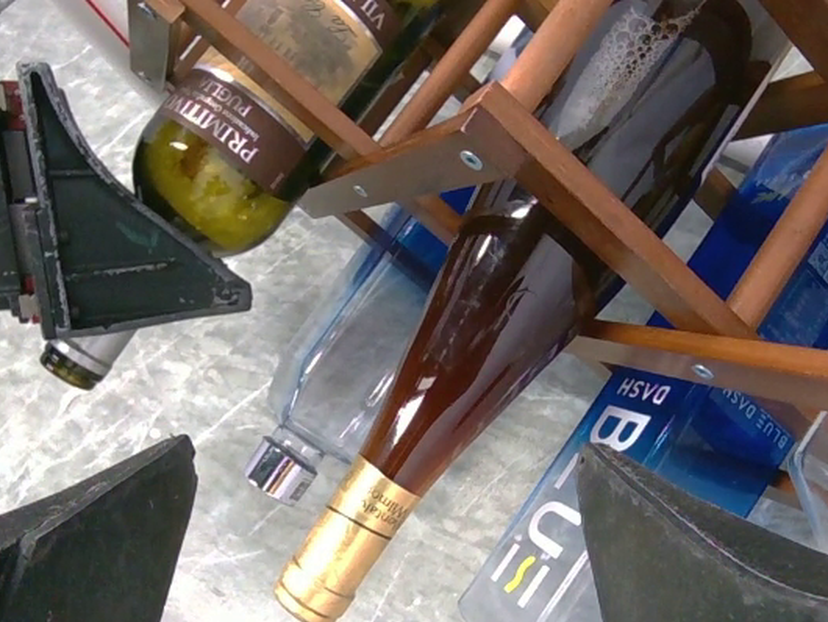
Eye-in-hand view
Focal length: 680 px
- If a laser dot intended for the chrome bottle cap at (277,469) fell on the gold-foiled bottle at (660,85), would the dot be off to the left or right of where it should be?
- right
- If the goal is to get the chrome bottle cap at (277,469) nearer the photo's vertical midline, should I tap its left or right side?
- left
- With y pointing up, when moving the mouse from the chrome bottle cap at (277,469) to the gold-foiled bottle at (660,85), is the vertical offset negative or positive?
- positive
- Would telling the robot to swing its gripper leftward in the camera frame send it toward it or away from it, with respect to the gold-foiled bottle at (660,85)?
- away from it
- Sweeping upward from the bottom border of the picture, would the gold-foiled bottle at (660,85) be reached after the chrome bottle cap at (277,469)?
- yes
